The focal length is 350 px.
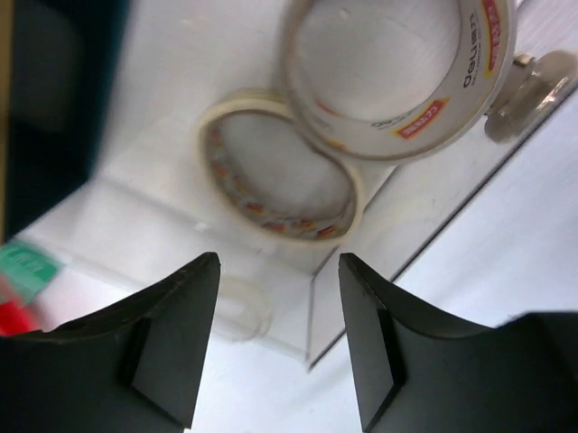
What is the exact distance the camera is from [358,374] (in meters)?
0.11

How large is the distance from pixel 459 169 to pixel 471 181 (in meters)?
0.01

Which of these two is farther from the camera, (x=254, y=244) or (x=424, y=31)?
(x=254, y=244)

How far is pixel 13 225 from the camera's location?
17.5 centimetres

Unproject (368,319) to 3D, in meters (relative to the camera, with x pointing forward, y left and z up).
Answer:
(0.093, -0.021, -0.026)

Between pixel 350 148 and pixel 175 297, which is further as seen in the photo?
pixel 350 148

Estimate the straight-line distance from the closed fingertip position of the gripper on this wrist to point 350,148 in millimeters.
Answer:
72

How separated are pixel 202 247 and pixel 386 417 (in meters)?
0.20

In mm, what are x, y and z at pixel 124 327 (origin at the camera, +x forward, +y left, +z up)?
(70, 33, -21)

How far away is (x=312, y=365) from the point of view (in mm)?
317

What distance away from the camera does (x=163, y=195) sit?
24.2 centimetres

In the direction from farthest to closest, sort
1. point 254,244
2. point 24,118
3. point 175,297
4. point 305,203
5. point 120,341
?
point 254,244 > point 305,203 > point 24,118 > point 175,297 > point 120,341

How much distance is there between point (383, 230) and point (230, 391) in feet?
0.80

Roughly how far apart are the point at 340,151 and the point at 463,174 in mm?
79

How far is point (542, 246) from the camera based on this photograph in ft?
0.72

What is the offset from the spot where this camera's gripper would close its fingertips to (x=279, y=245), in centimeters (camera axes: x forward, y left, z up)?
(10.1, 0.3, -0.1)

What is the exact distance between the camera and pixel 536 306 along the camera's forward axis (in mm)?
245

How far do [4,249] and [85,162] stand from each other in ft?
0.37

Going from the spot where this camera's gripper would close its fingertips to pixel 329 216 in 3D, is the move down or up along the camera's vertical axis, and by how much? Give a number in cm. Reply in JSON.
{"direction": "up", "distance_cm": 2.0}

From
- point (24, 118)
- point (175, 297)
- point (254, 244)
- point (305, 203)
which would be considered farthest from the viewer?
point (254, 244)

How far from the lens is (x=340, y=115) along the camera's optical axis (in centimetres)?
19.6

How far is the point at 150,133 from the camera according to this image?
0.22m

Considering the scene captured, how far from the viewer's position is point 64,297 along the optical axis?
31.7cm

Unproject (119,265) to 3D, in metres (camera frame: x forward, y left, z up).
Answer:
(0.285, 0.139, -0.036)

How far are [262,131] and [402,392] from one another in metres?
0.17

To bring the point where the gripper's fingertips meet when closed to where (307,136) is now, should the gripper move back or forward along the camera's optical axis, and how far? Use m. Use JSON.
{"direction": "forward", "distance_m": 0.037}

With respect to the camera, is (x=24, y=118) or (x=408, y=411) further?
(x=24, y=118)
